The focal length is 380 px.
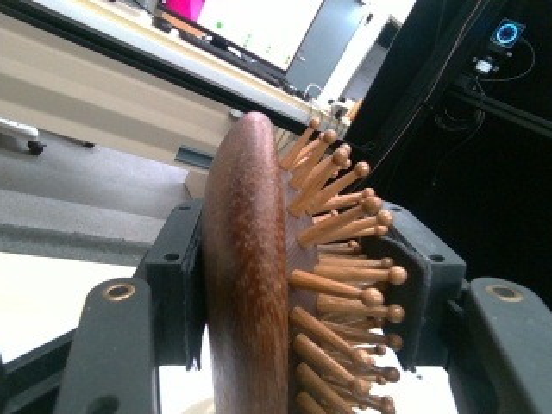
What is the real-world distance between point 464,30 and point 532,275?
0.748 m

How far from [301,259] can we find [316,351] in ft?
0.070

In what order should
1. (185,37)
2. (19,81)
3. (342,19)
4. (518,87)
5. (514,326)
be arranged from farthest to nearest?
(342,19) > (185,37) > (518,87) > (19,81) > (514,326)

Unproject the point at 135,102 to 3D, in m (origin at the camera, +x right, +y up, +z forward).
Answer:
(-0.465, 0.345, 1.202)

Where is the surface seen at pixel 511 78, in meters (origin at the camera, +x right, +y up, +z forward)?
(0.733, 0.402, 1.222)

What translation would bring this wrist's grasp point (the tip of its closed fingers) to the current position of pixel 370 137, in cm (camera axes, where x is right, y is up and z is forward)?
(32.7, 25.4, 123.4)

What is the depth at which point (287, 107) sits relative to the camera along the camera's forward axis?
1.380 metres

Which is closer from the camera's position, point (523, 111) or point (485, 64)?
point (523, 111)

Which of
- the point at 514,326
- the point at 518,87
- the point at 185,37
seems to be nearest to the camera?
the point at 514,326

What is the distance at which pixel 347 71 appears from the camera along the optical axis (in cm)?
501.4

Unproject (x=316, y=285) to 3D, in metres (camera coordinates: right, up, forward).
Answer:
(0.009, -0.018, 0.086)

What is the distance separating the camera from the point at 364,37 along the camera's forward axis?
4883mm

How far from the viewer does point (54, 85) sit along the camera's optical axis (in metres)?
1.069

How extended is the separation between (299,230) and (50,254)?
1.290 meters

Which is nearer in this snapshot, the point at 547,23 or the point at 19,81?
the point at 19,81

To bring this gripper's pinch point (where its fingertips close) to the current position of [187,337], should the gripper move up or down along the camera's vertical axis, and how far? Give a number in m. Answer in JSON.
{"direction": "down", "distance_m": 0.021}

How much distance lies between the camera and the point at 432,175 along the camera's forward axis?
1406mm

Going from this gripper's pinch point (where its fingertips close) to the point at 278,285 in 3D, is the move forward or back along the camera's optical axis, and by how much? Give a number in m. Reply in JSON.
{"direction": "back", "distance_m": 0.042}

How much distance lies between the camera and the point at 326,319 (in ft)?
0.300

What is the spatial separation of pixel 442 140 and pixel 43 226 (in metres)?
1.422

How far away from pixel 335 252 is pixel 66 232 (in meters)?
1.380

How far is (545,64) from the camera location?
115.7 centimetres

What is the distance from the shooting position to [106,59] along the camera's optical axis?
3.558ft

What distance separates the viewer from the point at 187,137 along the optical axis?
135.3 centimetres

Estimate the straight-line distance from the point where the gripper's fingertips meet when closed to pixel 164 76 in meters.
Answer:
0.879

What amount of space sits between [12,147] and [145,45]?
888 mm

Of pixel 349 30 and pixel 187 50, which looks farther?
pixel 349 30
